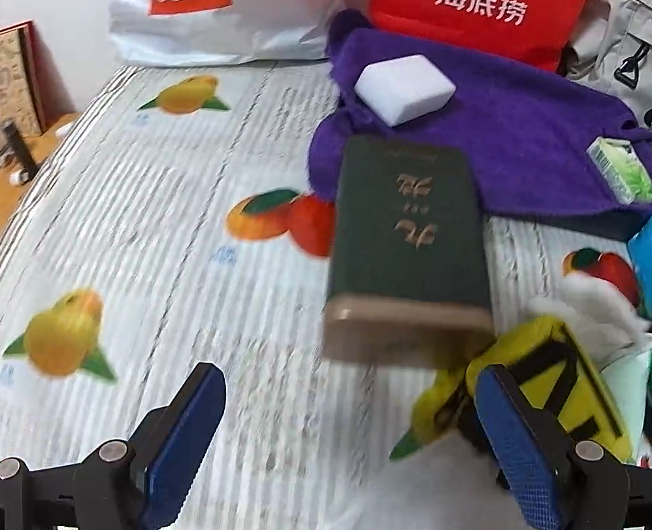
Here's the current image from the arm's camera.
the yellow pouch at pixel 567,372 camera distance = 19 centimeters
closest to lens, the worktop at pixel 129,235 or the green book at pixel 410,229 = the green book
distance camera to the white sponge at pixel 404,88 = 30 centimeters
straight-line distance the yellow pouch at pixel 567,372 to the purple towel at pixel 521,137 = 24 centimeters
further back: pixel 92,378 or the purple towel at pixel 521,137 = the purple towel at pixel 521,137
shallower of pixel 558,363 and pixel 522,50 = pixel 558,363
